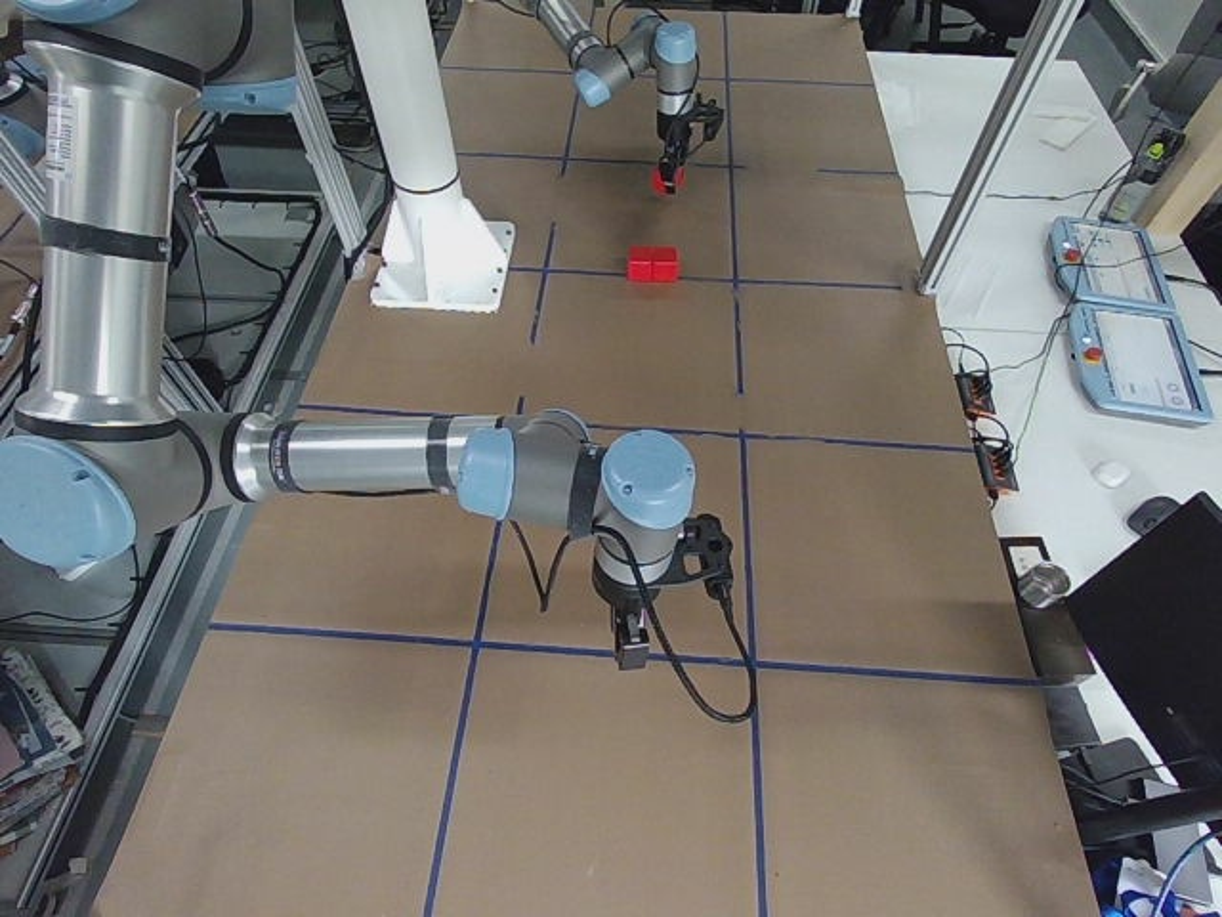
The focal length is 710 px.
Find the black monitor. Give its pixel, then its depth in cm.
(1152, 618), 85.7 cm
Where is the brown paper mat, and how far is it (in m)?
(447, 719), 0.965 m
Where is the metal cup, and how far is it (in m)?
(1041, 587), 1.085 m
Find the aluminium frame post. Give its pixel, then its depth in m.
(1049, 29), 1.019 m
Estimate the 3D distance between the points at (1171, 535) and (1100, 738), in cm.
40.0
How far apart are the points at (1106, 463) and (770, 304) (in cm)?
68.6
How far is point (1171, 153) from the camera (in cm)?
159.0
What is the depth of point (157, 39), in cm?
52.7
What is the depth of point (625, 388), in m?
1.300
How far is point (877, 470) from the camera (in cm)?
120.1
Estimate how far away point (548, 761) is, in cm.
93.3
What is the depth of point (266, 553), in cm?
110.6
